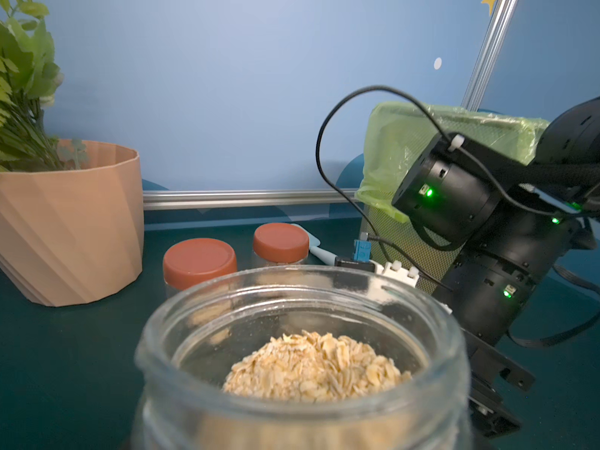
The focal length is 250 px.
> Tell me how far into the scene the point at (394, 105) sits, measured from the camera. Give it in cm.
Approximately 34.9 centimeters.
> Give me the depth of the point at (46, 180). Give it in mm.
253 millimeters, roughly.
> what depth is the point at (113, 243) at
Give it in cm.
About 32.8 centimeters from the camera.
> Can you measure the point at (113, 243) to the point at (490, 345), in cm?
About 41.5 centimeters.
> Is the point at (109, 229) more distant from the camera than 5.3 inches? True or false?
true
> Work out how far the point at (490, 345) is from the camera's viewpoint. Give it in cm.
17.4 centimeters, roughly.
